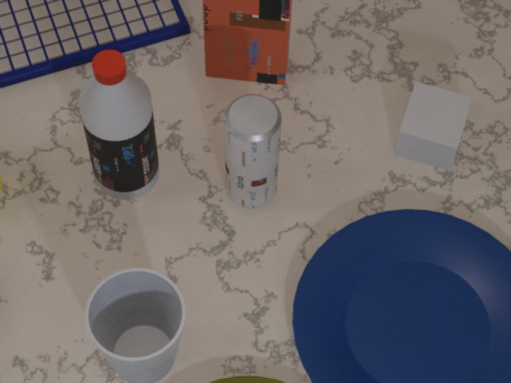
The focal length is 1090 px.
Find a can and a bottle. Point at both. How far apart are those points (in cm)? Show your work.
Can: pixel (251, 150), depth ≈ 100.8 cm
Bottle: pixel (119, 128), depth ≈ 99.8 cm
Offset across the image ≈ 12.3 cm
Depth offset = 100.8 - 99.8 = 1.0 cm
Total distance = sqrt(offset across the image^2 + depth offset^2) = sqrt(12.3^2 + 1.0^2) = 12.3 cm
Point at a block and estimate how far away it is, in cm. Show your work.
Location: (433, 126)
Opposite edges: (422, 162), (442, 90)
Apparent span = sqrt((442 - 422)^2 + (162 - 90)^2) = 75 px
Physical span ≈ 7.8 cm
Depth = focal length * physical span / apparent span = 1090 * 7.8 / 75 = 113.4 cm
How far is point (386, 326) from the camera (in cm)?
104.4
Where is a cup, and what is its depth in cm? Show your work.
Location: (136, 323)
Opposite edges: (120, 376), (146, 269)
Apparent span = sqrt((146 - 120)^2 + (376 - 269)^2) = 110 px
Physical span ≈ 10.4 cm
Depth = focal length * physical span / apparent span = 1090 * 10.4 / 110 = 103.1 cm
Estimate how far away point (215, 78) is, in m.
1.189
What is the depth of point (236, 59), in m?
1.155
